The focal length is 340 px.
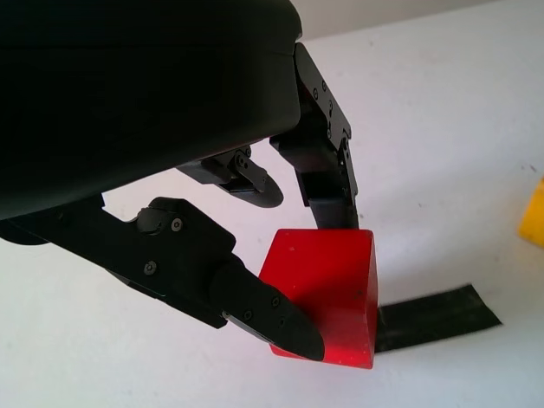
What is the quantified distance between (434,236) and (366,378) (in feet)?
0.344

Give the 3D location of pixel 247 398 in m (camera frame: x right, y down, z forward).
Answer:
(-0.013, 0.106, 0.185)

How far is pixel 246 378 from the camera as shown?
19.3cm

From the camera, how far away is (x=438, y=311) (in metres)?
0.194

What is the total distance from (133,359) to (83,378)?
34 millimetres

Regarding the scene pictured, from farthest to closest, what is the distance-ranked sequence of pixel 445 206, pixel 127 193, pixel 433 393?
pixel 127 193
pixel 445 206
pixel 433 393

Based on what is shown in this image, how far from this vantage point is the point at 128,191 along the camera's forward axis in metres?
0.343

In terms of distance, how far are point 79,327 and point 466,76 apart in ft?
1.371

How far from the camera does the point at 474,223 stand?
230 mm

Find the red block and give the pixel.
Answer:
(327, 286)

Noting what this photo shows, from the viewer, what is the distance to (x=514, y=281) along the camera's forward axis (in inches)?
7.76

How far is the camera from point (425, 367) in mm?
177

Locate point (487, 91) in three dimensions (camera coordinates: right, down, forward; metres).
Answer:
(0.207, -0.109, 0.324)

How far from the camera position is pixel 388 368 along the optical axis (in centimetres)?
18.0

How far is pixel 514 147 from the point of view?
0.269 metres

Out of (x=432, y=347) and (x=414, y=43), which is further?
(x=414, y=43)

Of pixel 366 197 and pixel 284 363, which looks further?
pixel 366 197

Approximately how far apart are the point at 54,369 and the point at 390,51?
0.455 m
